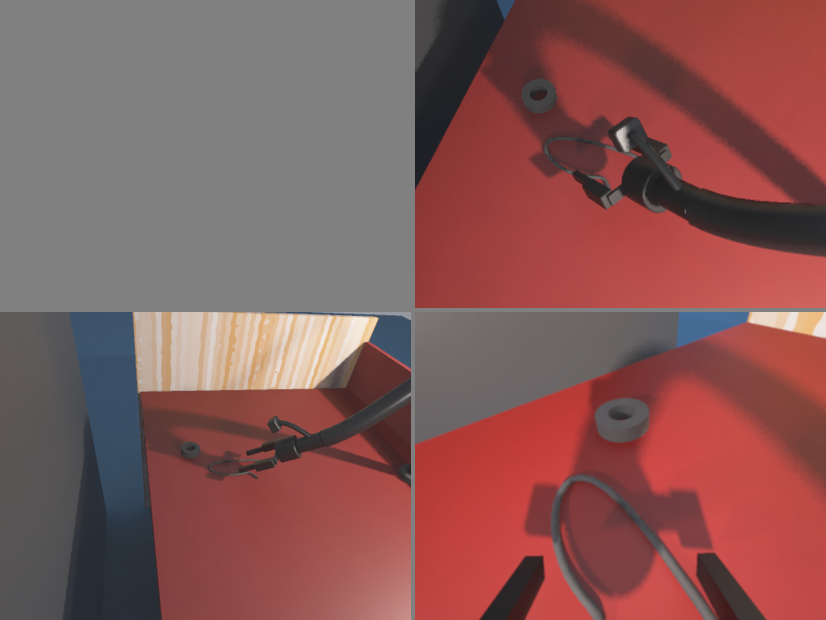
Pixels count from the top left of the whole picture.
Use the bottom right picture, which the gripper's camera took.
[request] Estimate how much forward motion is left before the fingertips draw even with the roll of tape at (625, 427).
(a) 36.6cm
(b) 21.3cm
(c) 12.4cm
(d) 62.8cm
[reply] (c)
